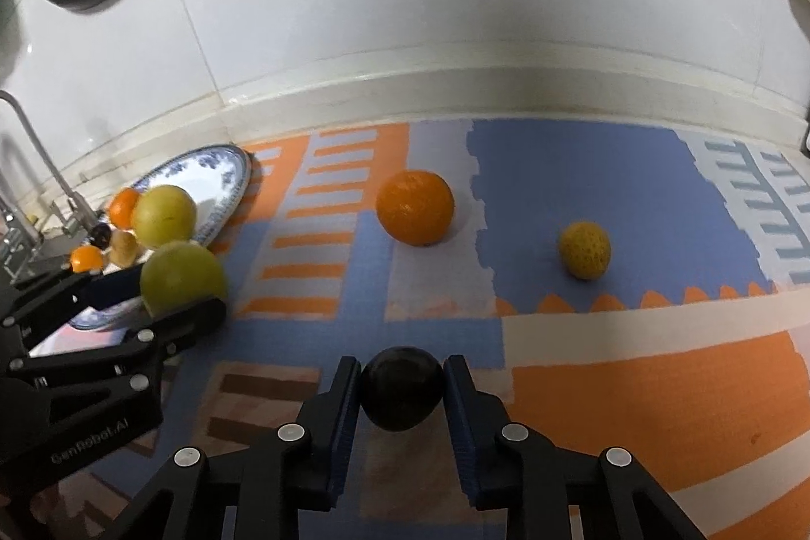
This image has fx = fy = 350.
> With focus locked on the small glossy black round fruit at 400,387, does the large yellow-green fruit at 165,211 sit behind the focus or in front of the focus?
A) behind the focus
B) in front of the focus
A
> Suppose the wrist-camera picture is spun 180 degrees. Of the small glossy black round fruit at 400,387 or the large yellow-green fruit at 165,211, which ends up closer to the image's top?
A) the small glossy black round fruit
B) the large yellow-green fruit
A
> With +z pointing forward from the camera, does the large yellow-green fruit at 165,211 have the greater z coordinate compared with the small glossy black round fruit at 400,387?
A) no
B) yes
B
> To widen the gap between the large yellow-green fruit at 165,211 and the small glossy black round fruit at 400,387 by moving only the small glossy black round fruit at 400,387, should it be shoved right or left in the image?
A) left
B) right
B
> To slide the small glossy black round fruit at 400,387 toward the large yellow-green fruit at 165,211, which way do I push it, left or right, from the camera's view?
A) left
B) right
A
